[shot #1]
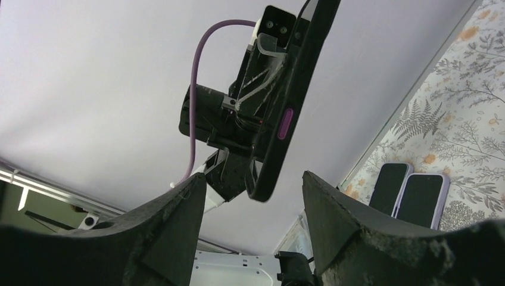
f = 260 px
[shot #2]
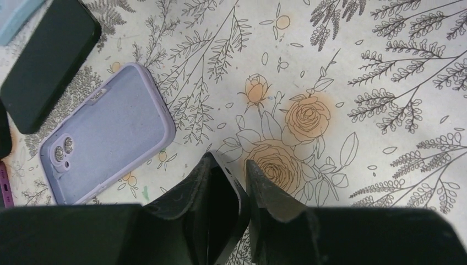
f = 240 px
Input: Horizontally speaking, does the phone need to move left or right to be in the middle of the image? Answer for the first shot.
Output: left
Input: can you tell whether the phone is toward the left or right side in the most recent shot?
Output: left
